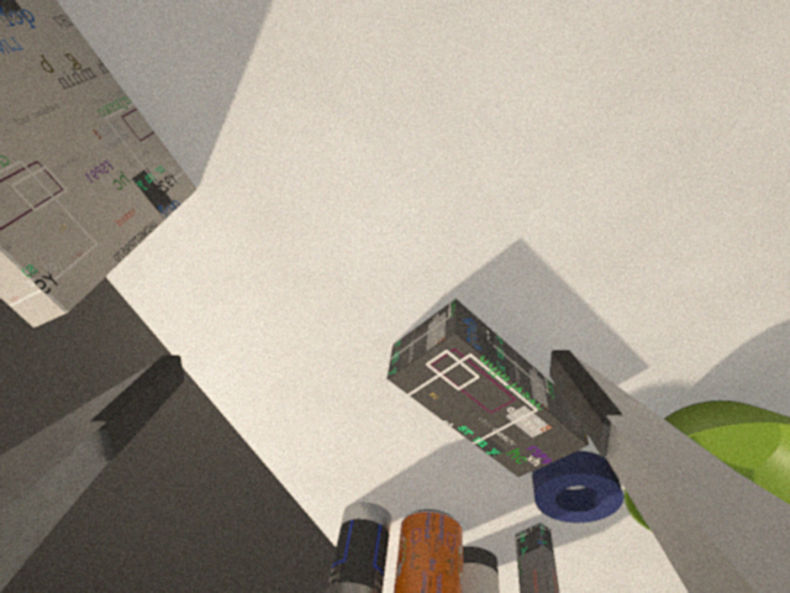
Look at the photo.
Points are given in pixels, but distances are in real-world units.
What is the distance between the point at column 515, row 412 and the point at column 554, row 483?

Roughly 93 mm

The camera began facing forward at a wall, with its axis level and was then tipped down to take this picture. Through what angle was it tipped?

Roughly 54°

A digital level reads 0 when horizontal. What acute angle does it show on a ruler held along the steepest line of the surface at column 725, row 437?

Roughly 0°

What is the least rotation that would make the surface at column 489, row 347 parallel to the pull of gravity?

Roughly 0°

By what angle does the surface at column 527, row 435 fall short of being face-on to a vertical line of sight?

Roughly 0°

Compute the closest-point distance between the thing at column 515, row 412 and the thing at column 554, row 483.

Roughly 29 mm

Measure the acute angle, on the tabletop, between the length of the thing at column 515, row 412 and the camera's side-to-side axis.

Roughly 43°

